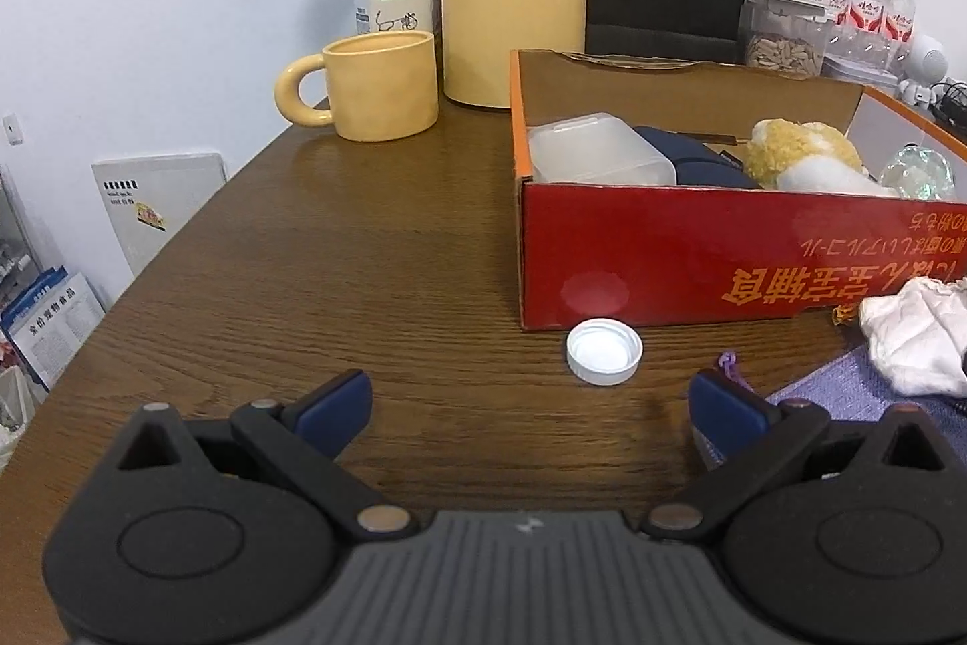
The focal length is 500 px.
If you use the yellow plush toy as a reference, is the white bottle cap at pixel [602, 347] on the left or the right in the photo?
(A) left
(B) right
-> A
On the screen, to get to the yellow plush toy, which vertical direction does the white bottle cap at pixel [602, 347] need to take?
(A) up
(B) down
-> A
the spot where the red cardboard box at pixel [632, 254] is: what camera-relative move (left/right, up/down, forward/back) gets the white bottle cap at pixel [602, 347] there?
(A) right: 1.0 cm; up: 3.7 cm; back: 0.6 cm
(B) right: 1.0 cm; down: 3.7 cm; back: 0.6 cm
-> A
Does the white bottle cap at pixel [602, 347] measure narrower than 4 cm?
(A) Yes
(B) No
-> A
